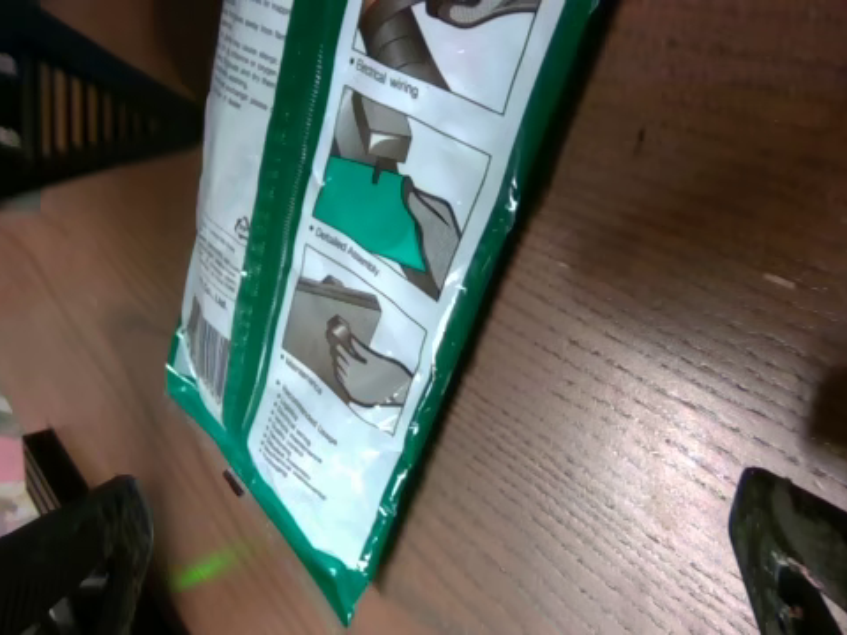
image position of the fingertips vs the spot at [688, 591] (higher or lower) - higher
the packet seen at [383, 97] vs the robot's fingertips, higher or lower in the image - higher
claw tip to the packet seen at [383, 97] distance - 4.0 in
